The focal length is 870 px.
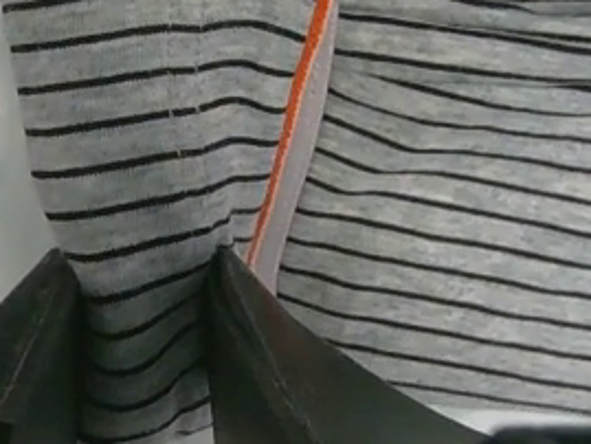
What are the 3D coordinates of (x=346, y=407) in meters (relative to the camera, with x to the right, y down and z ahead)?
(0.004, 0.017, 0.083)

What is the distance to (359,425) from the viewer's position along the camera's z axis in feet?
0.256

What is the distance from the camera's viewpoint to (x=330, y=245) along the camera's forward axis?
0.168 m

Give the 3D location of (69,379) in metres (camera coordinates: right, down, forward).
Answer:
(-0.032, 0.022, 0.120)

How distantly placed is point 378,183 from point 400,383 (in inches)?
1.68

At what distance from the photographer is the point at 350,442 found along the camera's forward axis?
2.84 inches

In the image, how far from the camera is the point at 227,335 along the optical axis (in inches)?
4.44

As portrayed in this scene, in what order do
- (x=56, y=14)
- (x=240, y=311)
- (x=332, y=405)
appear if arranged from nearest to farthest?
(x=332, y=405) < (x=240, y=311) < (x=56, y=14)

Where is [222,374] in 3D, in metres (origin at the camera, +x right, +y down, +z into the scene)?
(-0.010, 0.021, 0.121)

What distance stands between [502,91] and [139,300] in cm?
7.9

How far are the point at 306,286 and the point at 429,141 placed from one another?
0.036 m

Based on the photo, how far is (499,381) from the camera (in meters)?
0.186

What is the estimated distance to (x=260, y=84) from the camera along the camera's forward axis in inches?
5.76

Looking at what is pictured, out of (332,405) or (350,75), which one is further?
(350,75)

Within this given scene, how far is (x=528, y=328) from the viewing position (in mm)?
182

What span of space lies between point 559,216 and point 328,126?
1.99 inches

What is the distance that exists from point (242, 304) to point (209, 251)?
0.093 ft

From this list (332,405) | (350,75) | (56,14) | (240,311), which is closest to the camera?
(332,405)

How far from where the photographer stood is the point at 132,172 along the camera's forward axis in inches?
5.32

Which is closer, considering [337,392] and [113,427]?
[337,392]

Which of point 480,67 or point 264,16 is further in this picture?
point 480,67

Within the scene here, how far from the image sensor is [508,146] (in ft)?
0.565

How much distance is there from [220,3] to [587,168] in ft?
0.265
